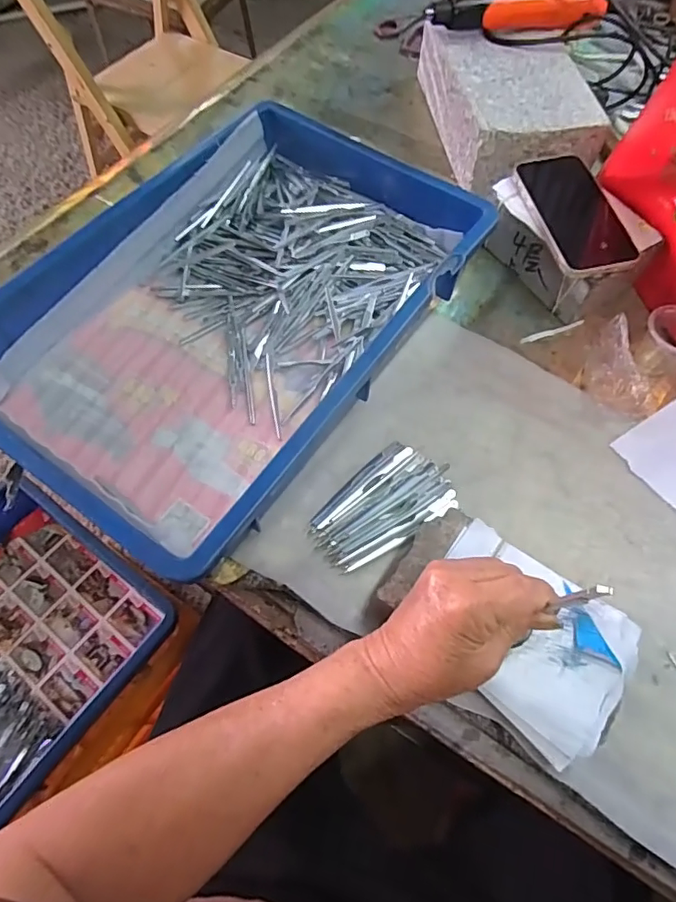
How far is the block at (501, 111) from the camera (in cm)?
62.2
